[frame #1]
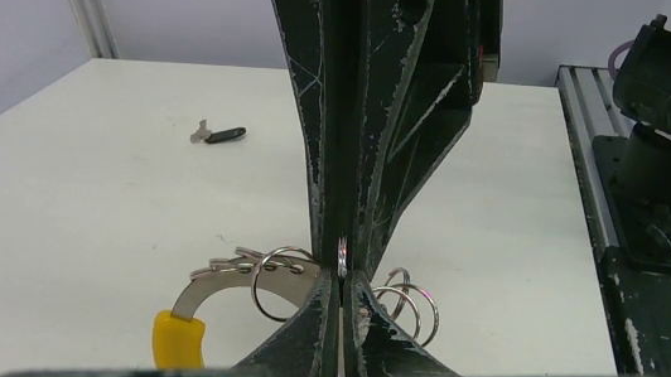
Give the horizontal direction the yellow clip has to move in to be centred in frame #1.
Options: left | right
right

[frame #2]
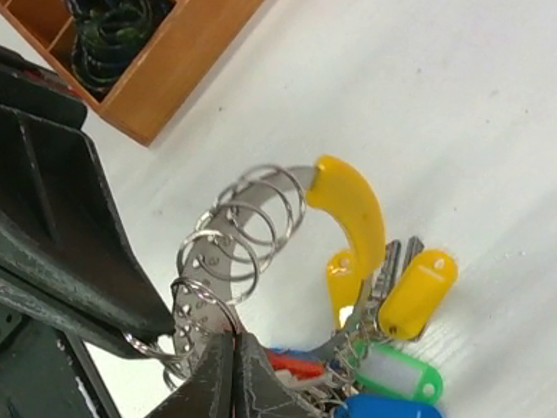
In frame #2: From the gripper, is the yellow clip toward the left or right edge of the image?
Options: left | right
right

